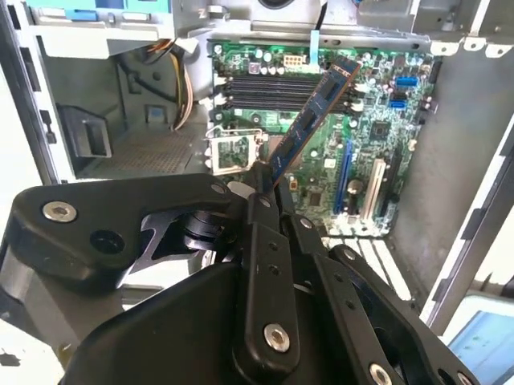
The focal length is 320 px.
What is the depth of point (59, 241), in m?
0.063
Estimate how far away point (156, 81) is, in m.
0.360
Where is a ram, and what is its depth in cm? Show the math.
Location: (317, 104)
Edge pixels: (272, 174), (349, 59)
Size in the image = √((349 - 272)² + (174 - 59)²) = 138 px
Physical size ≈ 5.9 cm
Depth = focal length · physical size / size in the image = 320 · 5.9 / 138 = 13.7 cm
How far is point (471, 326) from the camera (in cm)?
51.8
